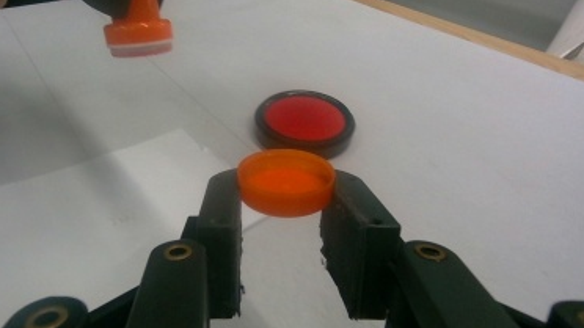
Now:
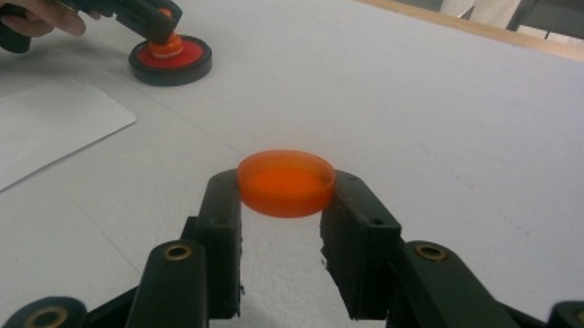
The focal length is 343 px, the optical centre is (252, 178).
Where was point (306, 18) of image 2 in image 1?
[454, 75]
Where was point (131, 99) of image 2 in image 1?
hidden
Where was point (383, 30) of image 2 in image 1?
[562, 104]
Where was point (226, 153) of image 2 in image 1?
hidden
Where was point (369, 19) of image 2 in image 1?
[537, 85]
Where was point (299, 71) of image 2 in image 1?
[464, 157]
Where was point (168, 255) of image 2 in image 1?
on the gripper
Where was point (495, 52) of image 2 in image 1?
out of view
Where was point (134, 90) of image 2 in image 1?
hidden
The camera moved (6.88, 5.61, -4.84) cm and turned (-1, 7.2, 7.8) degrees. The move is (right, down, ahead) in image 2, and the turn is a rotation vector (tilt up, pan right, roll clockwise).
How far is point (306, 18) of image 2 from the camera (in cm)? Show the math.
In image 1: (454, 75)
Lens distortion: small
Without the rotation = (454, 75) rotated by (1, -7.2, -7.8) degrees = (386, 53)
Disparity in x = 386 - 306 = 80 px
Pixels from centre = 386 - 252 = 134 px
Depth = (focal length * move right - pixels from centre * move ahead) / disparity = (343 * 6.88 - 134 * (-4.84)) / 80 = (2359.84 - (-648.56)) / 80 = 3008.4 / 80 = 37.6 cm
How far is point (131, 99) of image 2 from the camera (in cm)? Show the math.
In image 1: hidden, so can't triangulate
Estimated depth: about 25.8 cm
